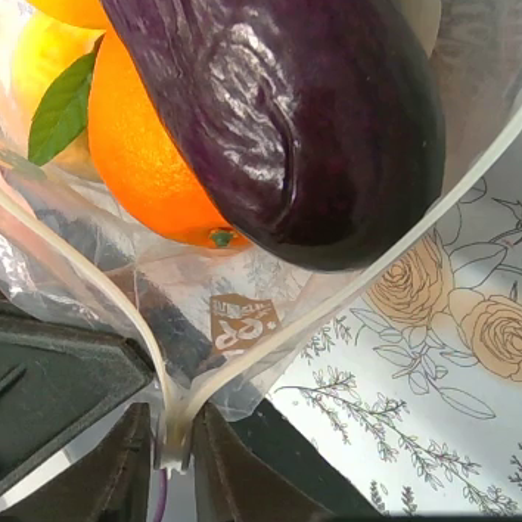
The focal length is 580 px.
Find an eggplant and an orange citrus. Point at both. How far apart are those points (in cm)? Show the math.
Eggplant: at (289, 86), depth ≈ 9.4 cm
Orange citrus: at (139, 162), depth ≈ 13.6 cm
Offset across the image ≈ 2.7 cm
Depth offset = 13.6 − 9.4 = 4.2 cm
Distance = √(offset across the image² + depth offset²) = √(2.7² + 4.2²) = 5.0 cm
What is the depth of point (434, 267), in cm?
18.3
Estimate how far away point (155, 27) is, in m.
0.10
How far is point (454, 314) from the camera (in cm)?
18.3
